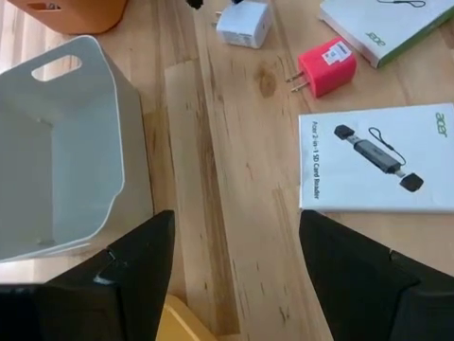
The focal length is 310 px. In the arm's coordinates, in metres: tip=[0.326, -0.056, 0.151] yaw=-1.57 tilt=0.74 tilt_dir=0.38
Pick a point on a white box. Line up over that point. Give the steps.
White box: pixel (347, 185)
Where the gripper would land: (292, 255)
Error right in the picture ≈ 0.049 m
Error up in the picture ≈ 0.053 m
Picture right, in the arm's axes = (cos(yaw), sin(yaw)) = (cos(-1.57), sin(-1.57)) = (0.001, -1.000)
Picture up, in the arm's axes = (-sin(yaw), cos(yaw)) = (1.000, 0.001)
Move = error right × picture right + error up × picture up = 0.049 × (0.001, -1.000) + 0.053 × (1.000, 0.001) = (0.053, -0.049) m
New position = tip + move = (0.326, -0.056) + (0.053, -0.049) = (0.379, -0.105) m
Distance to move = √(0.053² + (-0.049)²) = 0.072 m
Lined up before the move (within 0.02 m)? 0.072 ≥ 0.02, so no
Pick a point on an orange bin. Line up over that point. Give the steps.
Orange bin: pixel (74, 17)
Where the gripper would land: (292, 255)
Error right in the picture ≈ -0.233 m
Error up in the picture ≈ 0.284 m
Picture right, in the arm's axes = (cos(yaw), sin(yaw)) = (cos(-1.57), sin(-1.57)) = (0.001, -1.000)
Picture up, in the arm's axes = (-sin(yaw), cos(yaw)) = (1.000, 0.001)
Move = error right × picture right + error up × picture up = -0.233 × (0.001, -1.000) + 0.284 × (1.000, 0.001) = (0.284, 0.233) m
New position = tip + move = (0.326, -0.056) + (0.284, 0.233) = (0.610, 0.177) m
Distance to move = √(0.284² + 0.233²) = 0.367 m
Lined up before the move (within 0.02 m)? 0.367 ≥ 0.02, so no
